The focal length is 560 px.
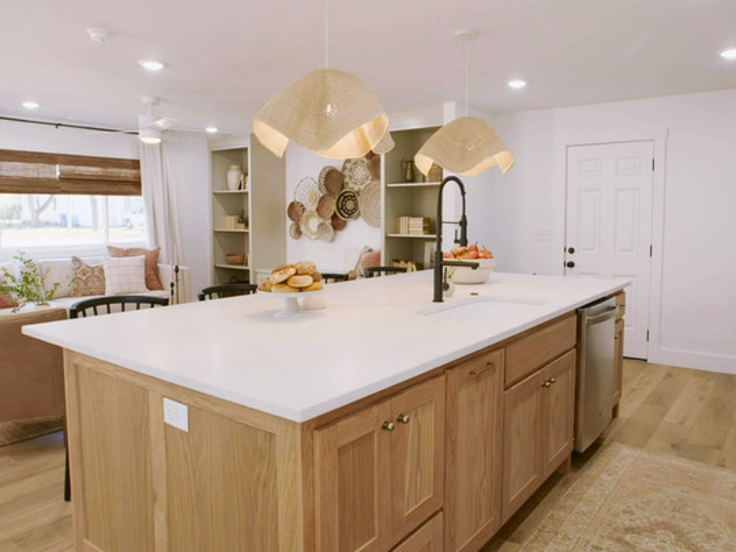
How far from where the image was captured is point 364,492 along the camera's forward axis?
1.46 m

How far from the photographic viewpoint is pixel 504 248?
225 inches

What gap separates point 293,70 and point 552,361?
9.33 feet

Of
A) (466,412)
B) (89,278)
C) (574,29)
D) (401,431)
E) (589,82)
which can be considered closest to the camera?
(401,431)

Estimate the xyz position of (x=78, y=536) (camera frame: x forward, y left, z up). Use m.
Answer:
(2.09, 1.03, -0.93)

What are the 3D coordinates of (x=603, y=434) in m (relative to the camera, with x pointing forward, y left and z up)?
(3.34, -1.42, -0.96)

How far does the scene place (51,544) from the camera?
2.40m

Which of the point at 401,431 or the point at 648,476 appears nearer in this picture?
the point at 401,431

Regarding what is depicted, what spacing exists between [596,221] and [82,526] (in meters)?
4.67

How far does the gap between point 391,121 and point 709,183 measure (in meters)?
2.95

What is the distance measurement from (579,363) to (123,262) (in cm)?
520

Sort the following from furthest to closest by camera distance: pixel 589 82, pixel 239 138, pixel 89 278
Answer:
pixel 239 138 > pixel 89 278 > pixel 589 82

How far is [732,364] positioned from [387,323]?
153 inches

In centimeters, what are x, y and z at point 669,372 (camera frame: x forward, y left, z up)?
(463, -255, -82)

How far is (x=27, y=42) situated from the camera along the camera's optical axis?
357 cm

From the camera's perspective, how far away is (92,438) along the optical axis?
198 centimetres

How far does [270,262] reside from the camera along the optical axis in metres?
7.48

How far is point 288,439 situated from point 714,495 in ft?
7.70

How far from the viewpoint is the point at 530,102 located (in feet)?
16.7

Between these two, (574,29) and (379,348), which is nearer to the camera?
(379,348)

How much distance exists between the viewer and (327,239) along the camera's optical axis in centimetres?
680

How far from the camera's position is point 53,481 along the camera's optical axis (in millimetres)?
2959
